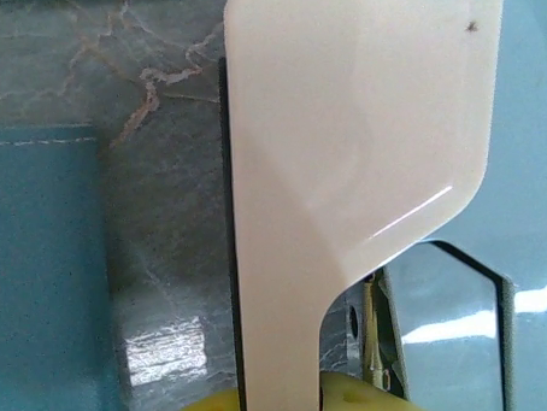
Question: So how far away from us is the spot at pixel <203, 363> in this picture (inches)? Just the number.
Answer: 5.3

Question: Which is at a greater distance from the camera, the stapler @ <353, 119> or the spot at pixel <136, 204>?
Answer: spot at pixel <136, 204>

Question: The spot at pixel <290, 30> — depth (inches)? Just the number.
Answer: 2.4

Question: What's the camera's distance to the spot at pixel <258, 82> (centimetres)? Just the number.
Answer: 6.3

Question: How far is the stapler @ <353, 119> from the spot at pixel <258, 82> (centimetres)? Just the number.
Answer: 1.4

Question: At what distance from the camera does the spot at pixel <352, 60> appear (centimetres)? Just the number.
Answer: 6.3

